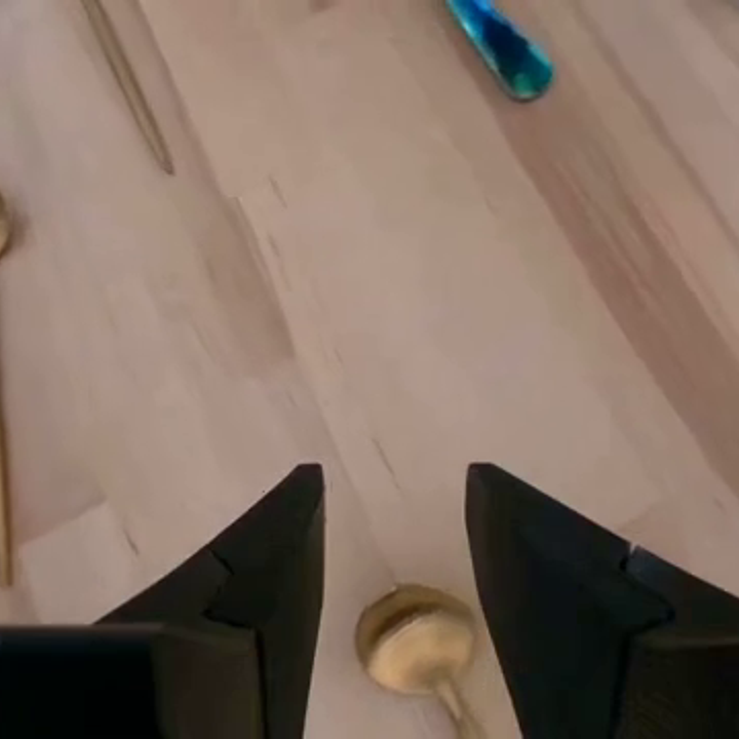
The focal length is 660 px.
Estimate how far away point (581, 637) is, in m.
0.069
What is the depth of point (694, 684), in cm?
5.2
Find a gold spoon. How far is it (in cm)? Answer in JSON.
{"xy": [417, 625], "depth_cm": 21.1}
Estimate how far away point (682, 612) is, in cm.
6.0
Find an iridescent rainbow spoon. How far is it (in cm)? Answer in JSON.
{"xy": [518, 62], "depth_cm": 26.2}
